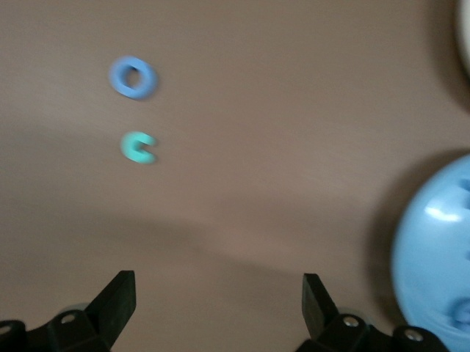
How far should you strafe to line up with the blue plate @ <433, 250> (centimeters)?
right: 19.9 centimeters

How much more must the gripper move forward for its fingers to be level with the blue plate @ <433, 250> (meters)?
0.107 meters

